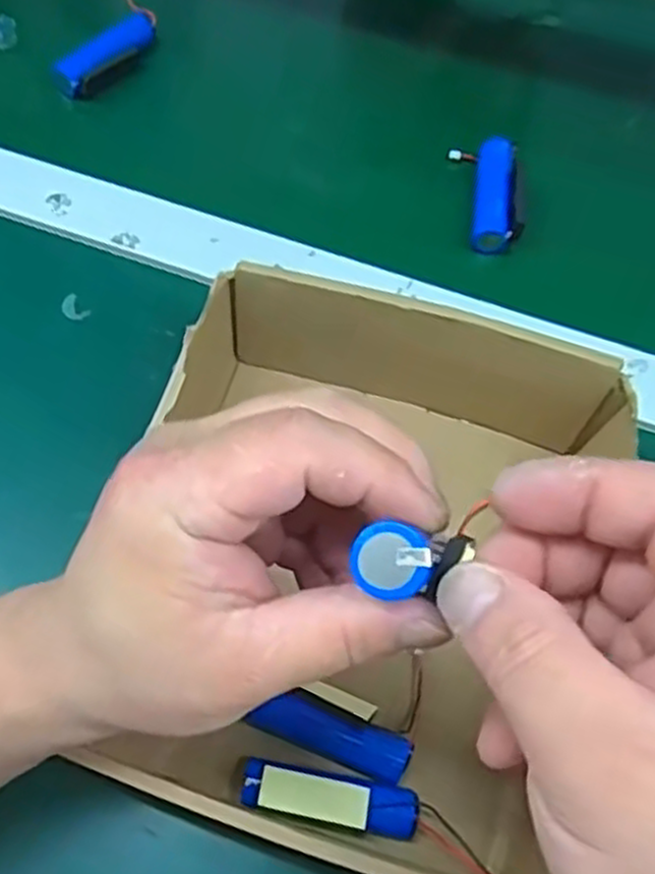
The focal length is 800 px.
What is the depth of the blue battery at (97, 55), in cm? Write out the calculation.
Endpoints: (58, 85), (152, 23)
True span: about 6.6 cm
Apparent span = sqrt((152 - 58)^2 + (85 - 23)^2) = 113 px
Depth = focal length * true span / apparent span = 800 * 6.6 / 113 = 46.7 cm
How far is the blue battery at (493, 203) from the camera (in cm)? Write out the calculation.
Endpoints: (500, 136), (490, 255)
True span: about 6.3 cm
Apparent span = sqrt((500 - 490)^2 + (255 - 136)^2) = 119 px
Depth = focal length * true span / apparent span = 800 * 6.3 / 119 = 42.4 cm
